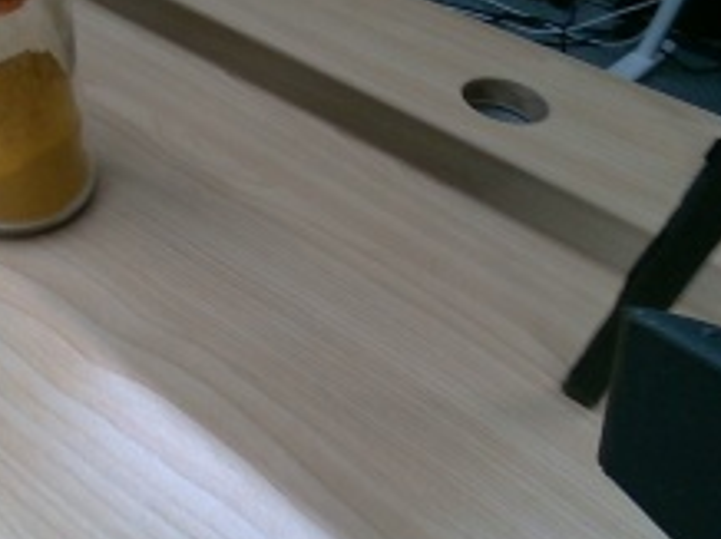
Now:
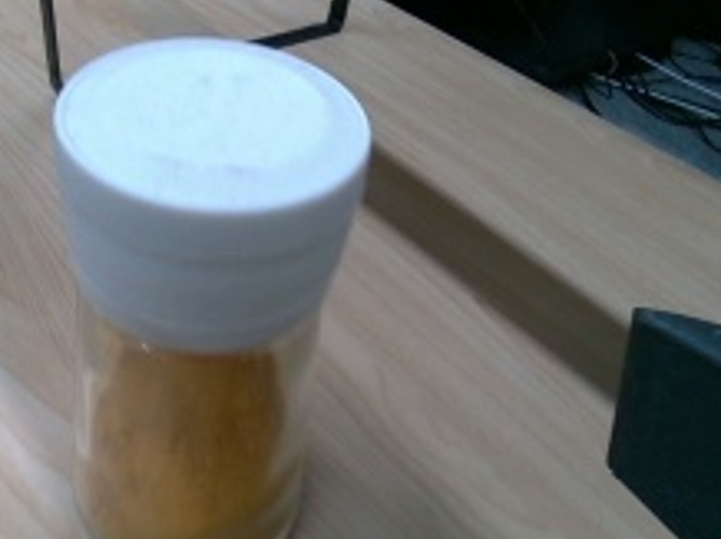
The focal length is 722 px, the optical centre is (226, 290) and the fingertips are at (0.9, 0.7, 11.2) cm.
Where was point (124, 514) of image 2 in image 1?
out of view
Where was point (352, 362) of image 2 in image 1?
[132, 114]
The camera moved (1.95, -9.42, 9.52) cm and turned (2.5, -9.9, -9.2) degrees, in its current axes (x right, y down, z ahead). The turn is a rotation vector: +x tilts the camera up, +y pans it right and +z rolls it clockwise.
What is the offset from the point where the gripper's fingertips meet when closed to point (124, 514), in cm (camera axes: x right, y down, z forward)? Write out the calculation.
Match in image 1: out of view, so can't triangulate
Depth ≈ 21.1 cm
Right of the camera = (x − centre x) × depth ÷ focal length = (124 − 226) × 21.1 ÷ 722 = -3.0 cm
Down from the camera = (y − centre y) × depth ÷ focal length = (514 − 290) × 21.1 ÷ 722 = 6.5 cm
From the fingertips = (right, down, depth) − fingertips = (-3.0, 6.5, 21.1) − (0.9, 0.7, 11.2) = (-3.9, 5.8, 9.9) cm
Is that point where the fingertips would close? no
